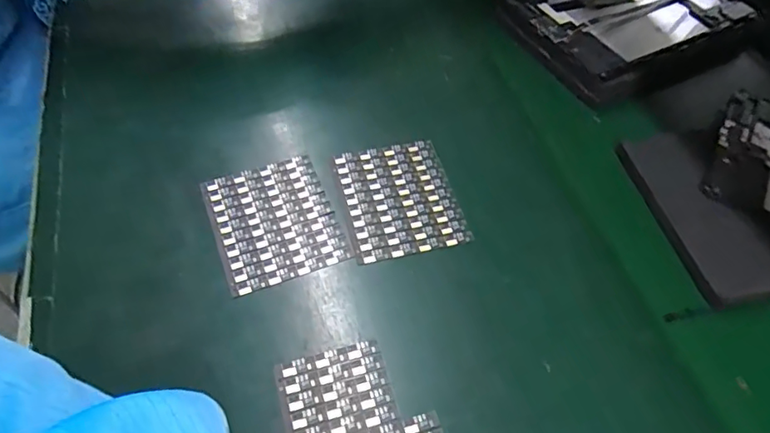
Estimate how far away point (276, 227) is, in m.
0.36
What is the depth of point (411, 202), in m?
0.38
